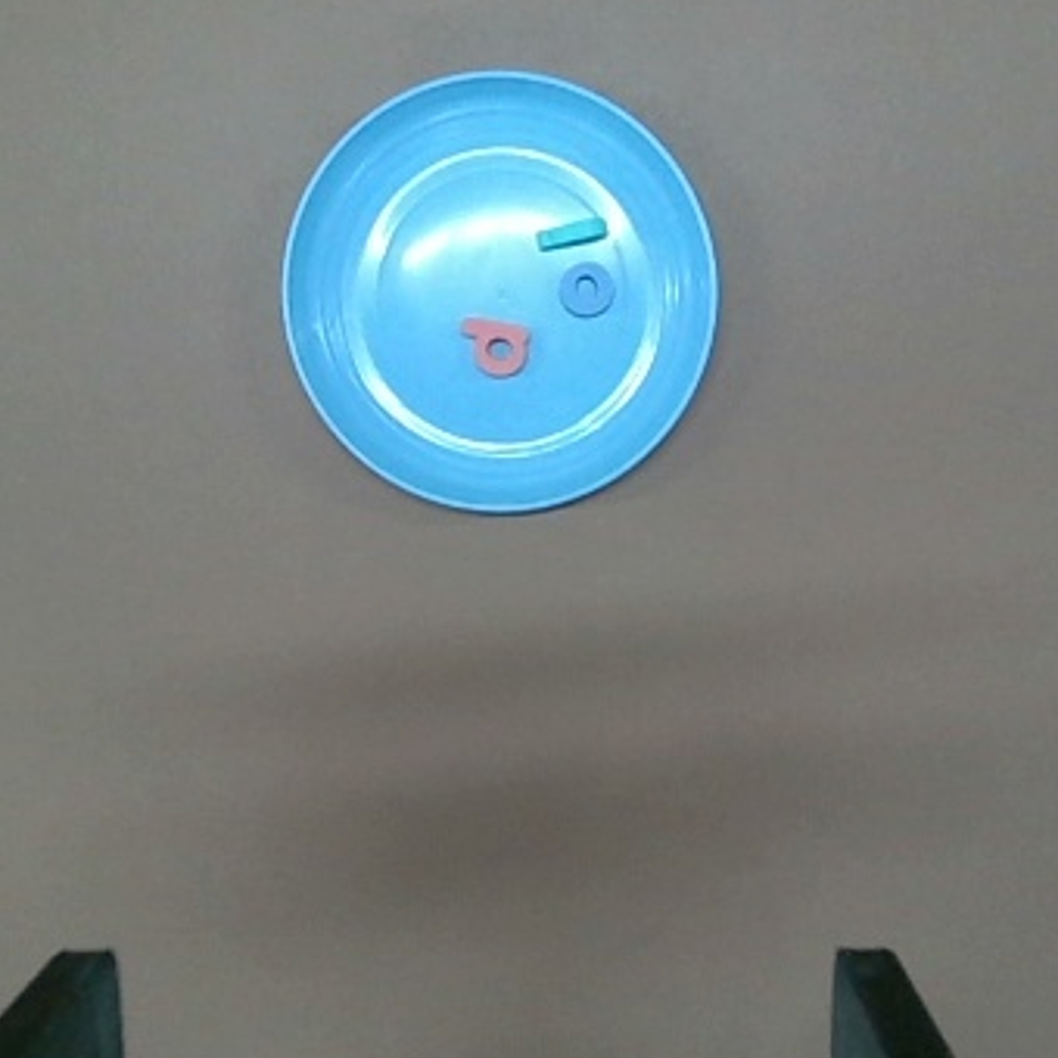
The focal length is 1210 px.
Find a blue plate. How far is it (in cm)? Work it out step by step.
Location: (502, 290)
Endpoints: (500, 73), (500, 511)
Size in pixels = 511 - 73 = 438 px
Actual size: about 19.8 cm
Depth = focal length * actual size / size in pixels = 1210 * 19.8 / 438 = 54.7 cm
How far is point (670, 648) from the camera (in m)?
0.594
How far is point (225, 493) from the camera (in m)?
0.584
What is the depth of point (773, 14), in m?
0.555
